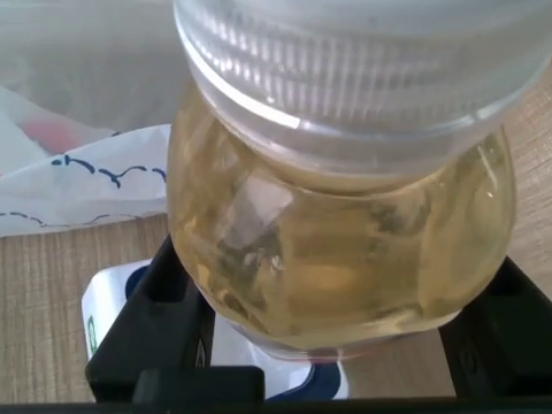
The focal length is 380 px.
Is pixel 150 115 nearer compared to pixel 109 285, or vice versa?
pixel 109 285

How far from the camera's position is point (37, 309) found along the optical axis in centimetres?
19.4

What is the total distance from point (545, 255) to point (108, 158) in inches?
14.57

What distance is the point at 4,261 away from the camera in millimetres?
197

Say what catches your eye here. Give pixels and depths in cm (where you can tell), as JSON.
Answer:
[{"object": "scanner", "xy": [135, 334], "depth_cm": 7.4}, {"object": "bottle", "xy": [342, 230]}]

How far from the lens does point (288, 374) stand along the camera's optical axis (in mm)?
169

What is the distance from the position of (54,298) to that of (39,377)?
3.9 cm

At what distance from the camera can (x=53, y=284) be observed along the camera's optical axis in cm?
20.2

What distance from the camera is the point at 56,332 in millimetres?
193

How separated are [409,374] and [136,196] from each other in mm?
234

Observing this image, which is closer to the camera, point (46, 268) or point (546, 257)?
point (46, 268)

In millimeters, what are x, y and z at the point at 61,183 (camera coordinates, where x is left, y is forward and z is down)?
(85, 150, -9)

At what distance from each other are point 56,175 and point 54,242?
0.274 ft

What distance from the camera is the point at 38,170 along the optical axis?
144 millimetres

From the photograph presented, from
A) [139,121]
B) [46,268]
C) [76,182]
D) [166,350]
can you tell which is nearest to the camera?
[166,350]

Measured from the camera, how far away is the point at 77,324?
7.77 inches

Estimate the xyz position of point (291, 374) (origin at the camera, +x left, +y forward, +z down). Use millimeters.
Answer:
(-7, 169, 76)

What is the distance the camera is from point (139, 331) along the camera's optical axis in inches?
2.91
